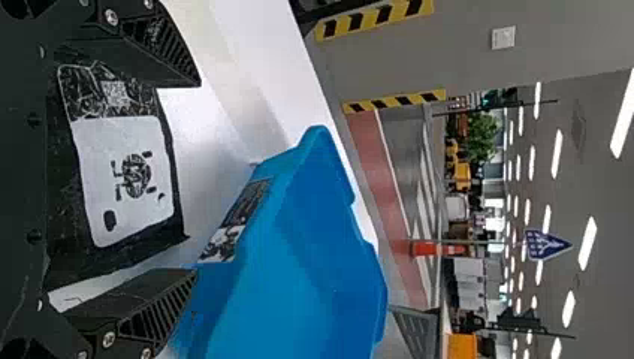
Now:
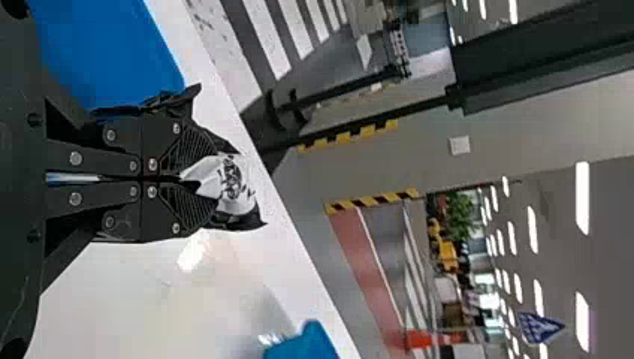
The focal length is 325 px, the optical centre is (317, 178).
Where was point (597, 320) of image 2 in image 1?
[603, 244]
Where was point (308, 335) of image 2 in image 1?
[309, 143]
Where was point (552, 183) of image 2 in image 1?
[594, 101]
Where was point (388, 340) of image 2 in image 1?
[394, 246]
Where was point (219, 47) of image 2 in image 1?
out of view
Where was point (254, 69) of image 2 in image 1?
out of view
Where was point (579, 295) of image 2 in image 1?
[591, 220]
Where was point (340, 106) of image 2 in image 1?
out of view
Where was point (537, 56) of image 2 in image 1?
out of view
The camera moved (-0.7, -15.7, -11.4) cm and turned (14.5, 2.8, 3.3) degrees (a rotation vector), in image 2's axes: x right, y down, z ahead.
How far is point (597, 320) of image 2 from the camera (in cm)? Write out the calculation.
Match in image 1: (603, 244)
Lens distortion: small
Corrected for the turn = (603, 244) rotated by (-14.5, -2.8, -3.3) degrees = (603, 314)
Disparity in x = 603 − 597 = 6 px, too small to triangulate
Depth ≈ 448.1 cm
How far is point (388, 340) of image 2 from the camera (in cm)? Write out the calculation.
Match in image 1: (394, 246)
Lens distortion: small
Corrected for the turn = (394, 246) rotated by (-14.5, -2.8, -3.3) degrees = (390, 333)
Disparity in y = 333 − 340 = -7 px, too small to triangulate
Depth ≈ 382.9 cm
